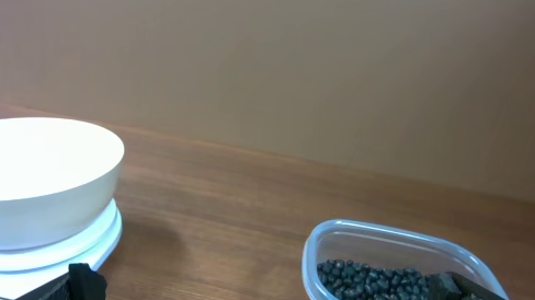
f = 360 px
Q1. Are the gripper's fingertips right or left of the white bowl seen at (20, 173) from this viewpoint?
A1. right

Q2. To widen the gripper's gap from the white scale seen at (2, 274), is a move to the left or to the right needed?
A2. right

Q3. Would the fingertips stop short of being level with the white bowl seen at (20, 173) if the gripper moved 20 cm the way it points? Yes or no?
A3. Yes

